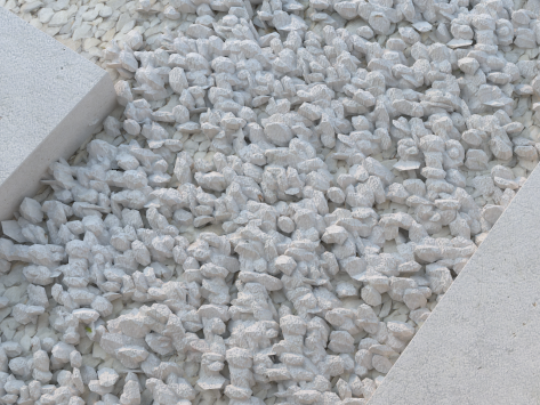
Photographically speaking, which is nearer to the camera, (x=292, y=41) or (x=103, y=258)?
(x=103, y=258)

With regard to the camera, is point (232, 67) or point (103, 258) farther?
point (232, 67)

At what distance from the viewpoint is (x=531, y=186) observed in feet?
6.63

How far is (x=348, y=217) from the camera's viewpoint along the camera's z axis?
6.68 feet

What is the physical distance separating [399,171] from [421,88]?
21 cm

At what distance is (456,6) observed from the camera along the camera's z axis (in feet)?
7.47

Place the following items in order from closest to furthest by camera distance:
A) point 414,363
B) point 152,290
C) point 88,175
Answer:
1. point 414,363
2. point 152,290
3. point 88,175

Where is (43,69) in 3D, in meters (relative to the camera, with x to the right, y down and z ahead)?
(-0.46, -0.27, 2.17)

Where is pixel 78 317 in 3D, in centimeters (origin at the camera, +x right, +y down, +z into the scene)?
(-37, 22, 197)

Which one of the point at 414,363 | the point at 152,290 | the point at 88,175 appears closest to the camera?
the point at 414,363

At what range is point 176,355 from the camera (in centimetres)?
196

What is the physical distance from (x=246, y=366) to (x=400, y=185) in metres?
0.50

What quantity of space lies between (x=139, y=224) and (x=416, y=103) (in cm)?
63

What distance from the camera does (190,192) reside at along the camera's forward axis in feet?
6.86

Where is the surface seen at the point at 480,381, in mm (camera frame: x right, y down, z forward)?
(390, 333, 1833)

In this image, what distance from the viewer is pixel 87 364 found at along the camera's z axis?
6.46 feet

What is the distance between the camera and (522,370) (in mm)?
1837

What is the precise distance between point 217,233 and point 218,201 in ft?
0.21

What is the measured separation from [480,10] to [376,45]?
25cm

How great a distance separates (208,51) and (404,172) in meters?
0.51

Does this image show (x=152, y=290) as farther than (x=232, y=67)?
No

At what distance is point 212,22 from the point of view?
7.54ft

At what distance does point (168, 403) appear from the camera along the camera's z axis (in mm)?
1886
